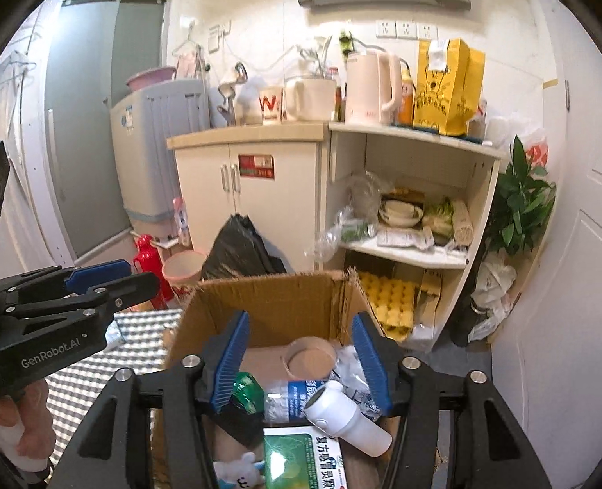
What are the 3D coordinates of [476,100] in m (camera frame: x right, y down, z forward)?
(0.493, -0.414, 0.452)

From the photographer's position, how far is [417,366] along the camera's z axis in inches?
2.80

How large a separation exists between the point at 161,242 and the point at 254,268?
0.667 m

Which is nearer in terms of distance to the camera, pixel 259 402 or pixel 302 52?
pixel 259 402

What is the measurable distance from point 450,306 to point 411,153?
60.7 cm

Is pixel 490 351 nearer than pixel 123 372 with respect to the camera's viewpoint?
No

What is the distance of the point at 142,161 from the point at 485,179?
132.5 centimetres

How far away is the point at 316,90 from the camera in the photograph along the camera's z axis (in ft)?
1.973

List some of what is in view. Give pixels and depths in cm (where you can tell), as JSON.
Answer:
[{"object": "tape roll", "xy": [309, 356], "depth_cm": 36.0}, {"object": "water bottle", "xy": [290, 395]}, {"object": "white bottle", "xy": [347, 418], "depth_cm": 17.4}, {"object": "green packet", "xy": [247, 387], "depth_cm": 26.8}, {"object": "open cardboard box", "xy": [278, 299], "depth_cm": 33.2}, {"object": "green medicine box", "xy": [306, 465]}]

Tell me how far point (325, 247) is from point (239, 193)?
38.0 cm

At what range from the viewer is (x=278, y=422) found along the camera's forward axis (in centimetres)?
24.2

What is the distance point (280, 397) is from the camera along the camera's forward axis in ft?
0.834

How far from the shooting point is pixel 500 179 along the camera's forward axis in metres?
0.535

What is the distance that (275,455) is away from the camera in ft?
0.553

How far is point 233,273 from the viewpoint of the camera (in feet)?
2.663

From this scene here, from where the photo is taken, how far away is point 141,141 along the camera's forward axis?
32.95 inches

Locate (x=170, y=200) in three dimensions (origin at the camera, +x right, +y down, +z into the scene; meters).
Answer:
(-0.638, -0.218, 1.050)

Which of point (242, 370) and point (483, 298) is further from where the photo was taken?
point (483, 298)
